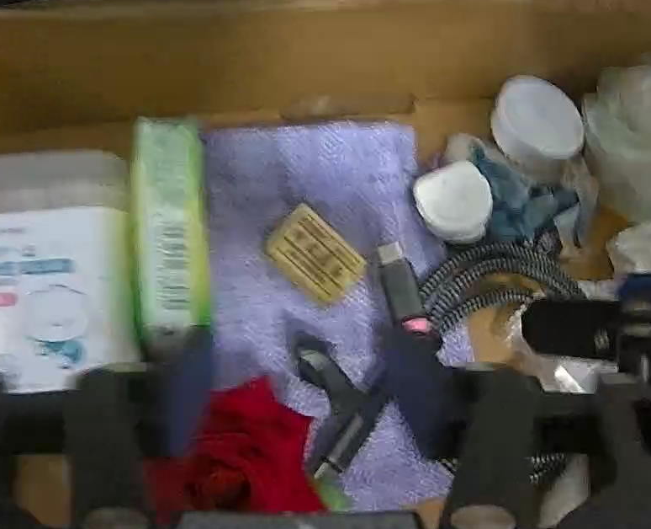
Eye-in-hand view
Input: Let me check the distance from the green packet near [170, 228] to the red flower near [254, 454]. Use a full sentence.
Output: The red flower near [254, 454] lies at a distance from the green packet near [170, 228] of about 2.7 in.
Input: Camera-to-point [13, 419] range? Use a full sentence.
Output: Looking through the camera, point [13, 419] is about 3.3 in away.
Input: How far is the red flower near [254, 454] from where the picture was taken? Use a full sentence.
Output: The camera is separated from the red flower near [254, 454] by 6.9 in.
